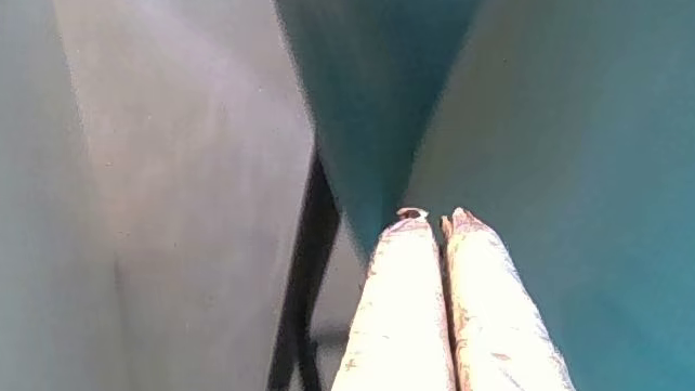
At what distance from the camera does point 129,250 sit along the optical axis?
1029 mm

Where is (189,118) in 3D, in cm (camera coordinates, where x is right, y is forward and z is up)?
(-27.5, 127.2, 13.3)

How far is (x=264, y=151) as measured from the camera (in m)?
1.229

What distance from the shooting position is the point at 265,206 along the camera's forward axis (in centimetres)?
112.6

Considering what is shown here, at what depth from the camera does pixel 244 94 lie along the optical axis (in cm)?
134.0

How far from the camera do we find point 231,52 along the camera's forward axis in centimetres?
143.8

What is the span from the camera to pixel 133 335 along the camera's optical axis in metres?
0.920

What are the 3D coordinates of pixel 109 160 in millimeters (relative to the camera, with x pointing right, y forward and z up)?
(-383, 1166, 54)

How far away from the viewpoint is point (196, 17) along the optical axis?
4.973ft

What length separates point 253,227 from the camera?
3.576 feet

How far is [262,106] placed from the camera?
131.8 centimetres

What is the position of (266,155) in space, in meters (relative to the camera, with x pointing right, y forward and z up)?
(-0.135, 1.220, 0.066)
